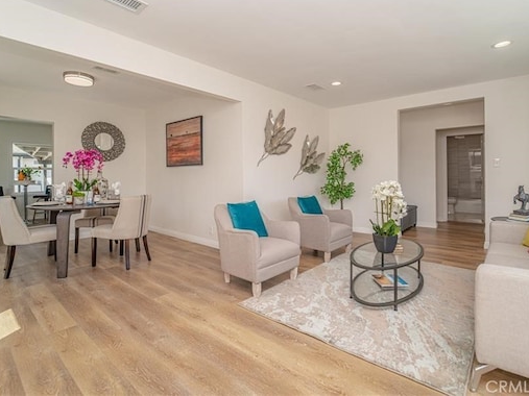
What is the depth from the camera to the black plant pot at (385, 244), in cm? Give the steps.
Edges: (373, 242), (397, 242)
Real size across the view ≈ 22.1 cm
Apparent size = 397 - 373 = 24 px
Focal length ≈ 280 px
Distance = focal length · real size / apparent size = 280 · 22.1 / 24 = 257.8 cm
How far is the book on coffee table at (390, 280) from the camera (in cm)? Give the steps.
Edges: (373, 281), (405, 280)
Real size across the view ≈ 29.8 cm
Apparent size = √((405 - 373)² + (281 - 280)²) = 32 px
Distance = focal length · real size / apparent size = 280 · 29.8 / 32 = 260.8 cm
